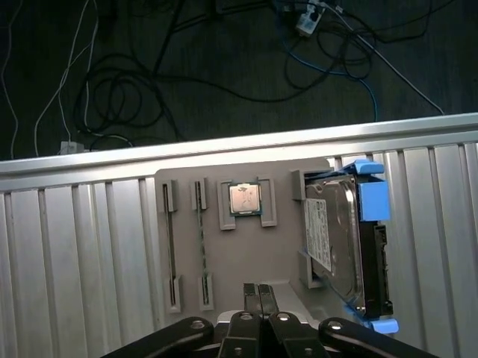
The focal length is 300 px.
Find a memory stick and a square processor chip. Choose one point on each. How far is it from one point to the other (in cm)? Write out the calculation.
Memory stick: pixel (202, 246), depth ≈ 33.9 cm
Square processor chip: pixel (245, 198), depth ≈ 33.5 cm
Gap in the image plane ≈ 7.3 cm
Depth gap = 33.9 − 33.5 = 0.4 cm
Straight-line distance = √(gap in the image plane² + depth gap²) = √(7.3² + 0.4²) = 7.3 cm
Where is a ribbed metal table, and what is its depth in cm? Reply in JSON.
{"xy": [75, 253], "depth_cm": 34.5}
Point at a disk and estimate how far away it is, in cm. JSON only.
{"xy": [345, 238], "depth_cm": 21.6}
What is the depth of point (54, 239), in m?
0.345
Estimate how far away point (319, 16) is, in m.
1.185
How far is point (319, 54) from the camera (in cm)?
120.6
